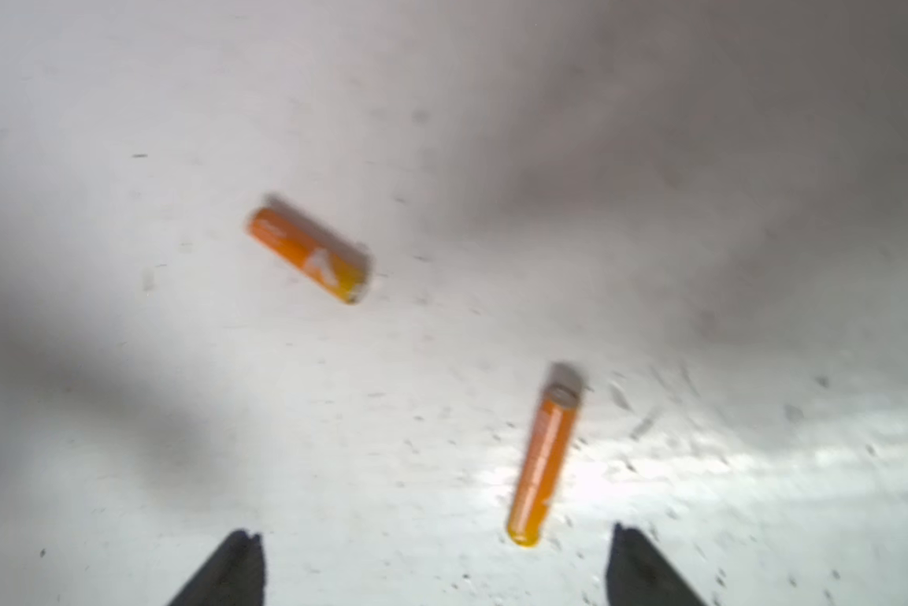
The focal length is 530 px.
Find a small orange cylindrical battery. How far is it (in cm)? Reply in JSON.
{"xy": [560, 399], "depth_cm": 14.4}
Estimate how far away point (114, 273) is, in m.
0.225
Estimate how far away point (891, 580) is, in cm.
11.7
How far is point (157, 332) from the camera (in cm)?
21.8
